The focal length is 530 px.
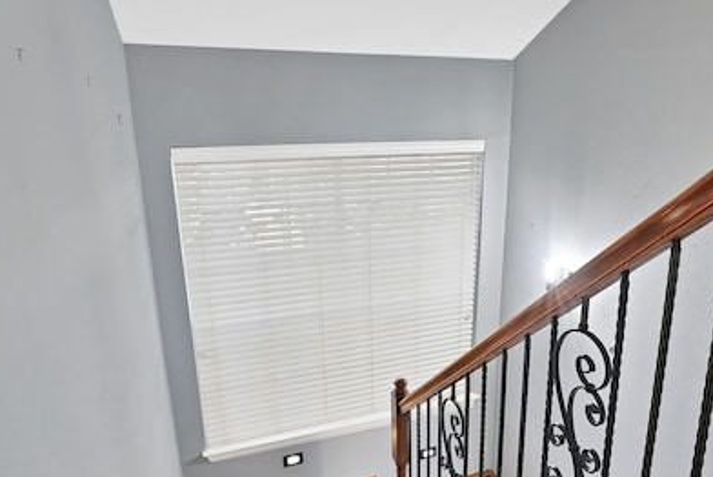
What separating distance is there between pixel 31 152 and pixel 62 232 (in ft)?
0.83

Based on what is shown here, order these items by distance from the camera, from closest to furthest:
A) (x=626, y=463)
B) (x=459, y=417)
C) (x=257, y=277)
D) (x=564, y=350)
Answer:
(x=459, y=417) → (x=626, y=463) → (x=564, y=350) → (x=257, y=277)

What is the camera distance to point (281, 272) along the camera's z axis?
140 inches

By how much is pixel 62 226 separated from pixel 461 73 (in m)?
2.66

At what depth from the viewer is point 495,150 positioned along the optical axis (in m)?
3.63

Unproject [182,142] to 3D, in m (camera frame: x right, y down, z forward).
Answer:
(-0.97, -0.54, 3.20)

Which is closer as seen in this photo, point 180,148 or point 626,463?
point 626,463

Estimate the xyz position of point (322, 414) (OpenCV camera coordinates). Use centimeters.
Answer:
(-23, 130, 395)

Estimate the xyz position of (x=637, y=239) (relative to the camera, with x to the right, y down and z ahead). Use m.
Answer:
(0.51, 0.00, 0.92)

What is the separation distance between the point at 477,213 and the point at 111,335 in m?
2.51

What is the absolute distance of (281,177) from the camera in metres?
3.37

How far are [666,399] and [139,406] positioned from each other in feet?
7.46

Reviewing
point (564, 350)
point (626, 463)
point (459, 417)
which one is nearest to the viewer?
point (459, 417)

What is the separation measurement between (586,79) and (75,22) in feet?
7.55

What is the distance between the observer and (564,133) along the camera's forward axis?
2986 mm

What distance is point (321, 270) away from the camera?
11.8 ft

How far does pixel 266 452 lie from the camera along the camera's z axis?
155 inches

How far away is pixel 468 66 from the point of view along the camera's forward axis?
347cm

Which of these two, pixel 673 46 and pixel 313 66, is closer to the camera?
pixel 673 46

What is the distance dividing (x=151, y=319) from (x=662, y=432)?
2643mm

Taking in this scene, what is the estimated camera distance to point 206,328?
11.7 ft

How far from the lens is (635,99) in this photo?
237 centimetres

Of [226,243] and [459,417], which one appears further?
[226,243]
